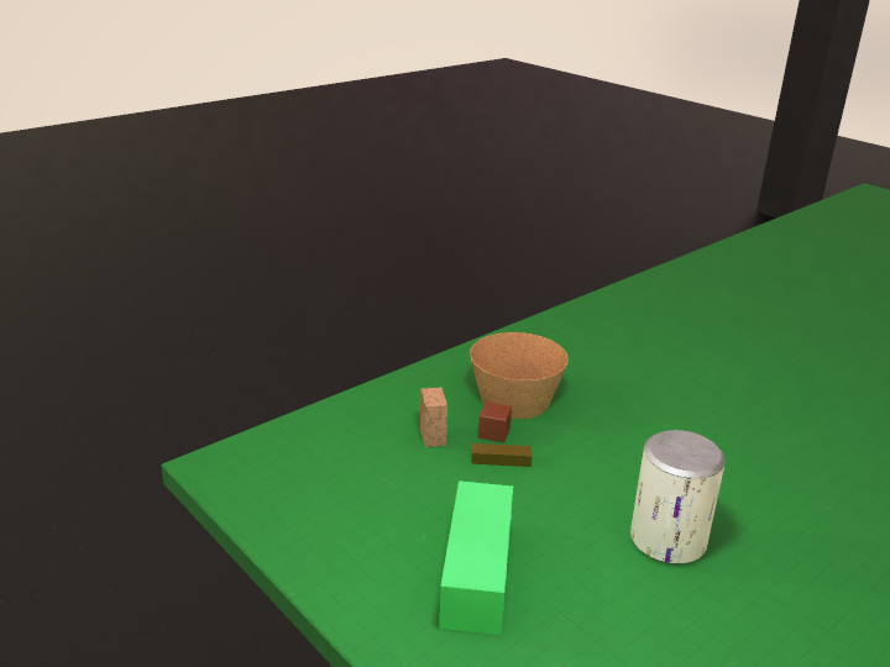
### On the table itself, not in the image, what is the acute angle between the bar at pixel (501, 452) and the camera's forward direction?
Approximately 88 deg

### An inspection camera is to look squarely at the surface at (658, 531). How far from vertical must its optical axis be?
Approximately 90 deg

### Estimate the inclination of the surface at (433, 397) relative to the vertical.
Approximately 90 deg

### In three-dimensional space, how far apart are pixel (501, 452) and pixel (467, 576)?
Approximately 23.8 centimeters

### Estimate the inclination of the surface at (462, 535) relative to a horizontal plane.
Approximately 0 deg

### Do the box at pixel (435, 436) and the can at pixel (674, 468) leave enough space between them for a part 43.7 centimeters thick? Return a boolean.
False

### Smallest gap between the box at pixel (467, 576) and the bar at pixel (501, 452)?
Approximately 9.8 centimeters

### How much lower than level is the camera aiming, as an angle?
Approximately 28 deg

